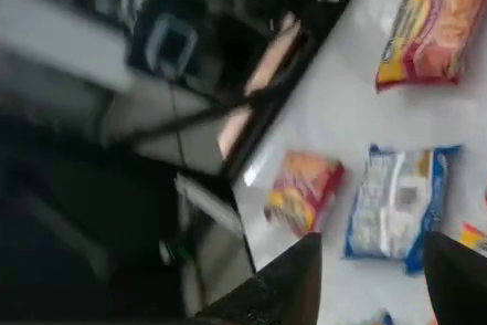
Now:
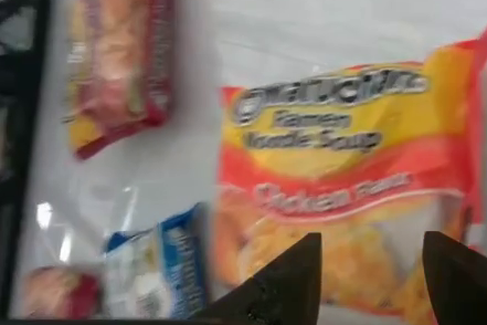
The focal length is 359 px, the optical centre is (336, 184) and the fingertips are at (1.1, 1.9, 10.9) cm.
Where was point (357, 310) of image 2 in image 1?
out of view
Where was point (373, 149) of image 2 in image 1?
out of view
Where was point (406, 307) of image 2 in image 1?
out of view
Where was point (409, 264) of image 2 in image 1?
out of view
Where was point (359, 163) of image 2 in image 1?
out of view
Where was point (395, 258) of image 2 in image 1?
out of view
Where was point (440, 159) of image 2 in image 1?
out of view
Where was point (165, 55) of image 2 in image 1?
[472, 42]
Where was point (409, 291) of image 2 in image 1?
out of view
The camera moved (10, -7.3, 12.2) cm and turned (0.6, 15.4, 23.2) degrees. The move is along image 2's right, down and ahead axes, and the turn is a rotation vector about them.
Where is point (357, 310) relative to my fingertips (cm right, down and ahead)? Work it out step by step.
Match in image 1: out of view, so can't triangulate
Depth by eye ≈ 14.6 cm
Right of the camera = (x − centre x) × depth ÷ focal length = (357 − 336) × 14.6 ÷ 359 = 0.9 cm
Down from the camera = (y − centre y) × depth ÷ focal length = (310 − 184) × 14.6 ÷ 359 = 5.1 cm
From the fingertips = (right, down, depth) − fingertips = (0.9, 5.1, 14.6) − (1.1, 1.9, 10.9) = (-0.2, 3.2, 3.7) cm
Between the fingers? no
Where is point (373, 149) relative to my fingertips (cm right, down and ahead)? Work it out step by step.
Match in image 1: out of view, so can't triangulate
Depth by eye ≈ 14.5 cm
Right of the camera = (x − centre x) × depth ÷ focal length = (373 − 336) × 14.5 ÷ 359 = 1.5 cm
Down from the camera = (y − centre y) × depth ÷ focal length = (149 − 184) × 14.5 ÷ 359 = -1.4 cm
From the fingertips = (right, down, depth) − fingertips = (1.5, -1.4, 14.5) − (1.1, 1.9, 10.9) = (0.4, -3.3, 3.6) cm
Between the fingers? no
